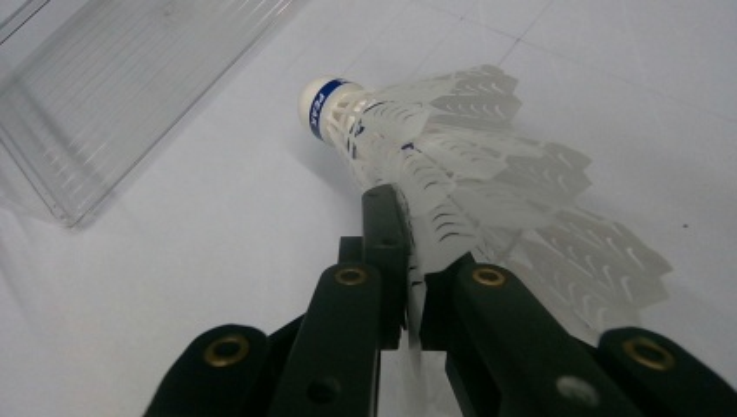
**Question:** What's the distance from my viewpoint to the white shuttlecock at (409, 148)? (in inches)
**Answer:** roughly 4.2 inches

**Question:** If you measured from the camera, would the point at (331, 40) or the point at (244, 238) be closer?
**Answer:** the point at (244, 238)

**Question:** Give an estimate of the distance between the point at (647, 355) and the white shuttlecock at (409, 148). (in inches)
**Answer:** roughly 2.8 inches

